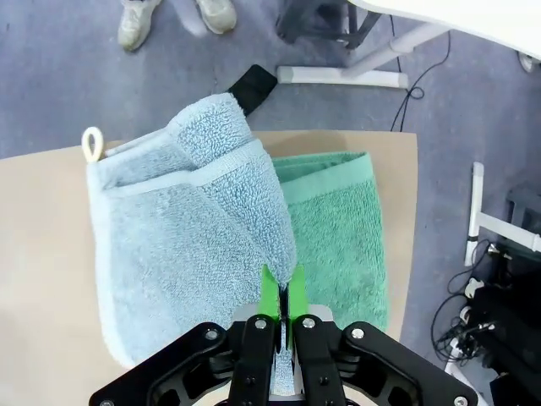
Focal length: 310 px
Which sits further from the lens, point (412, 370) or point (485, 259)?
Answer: point (485, 259)
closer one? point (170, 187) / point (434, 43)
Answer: point (170, 187)
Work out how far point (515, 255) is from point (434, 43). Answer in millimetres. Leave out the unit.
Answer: 1090
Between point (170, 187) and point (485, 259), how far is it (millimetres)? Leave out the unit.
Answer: 1668
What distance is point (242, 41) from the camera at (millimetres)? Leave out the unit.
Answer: 1016
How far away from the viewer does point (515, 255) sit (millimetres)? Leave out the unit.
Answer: 1176
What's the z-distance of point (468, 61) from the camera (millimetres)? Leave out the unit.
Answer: 1096
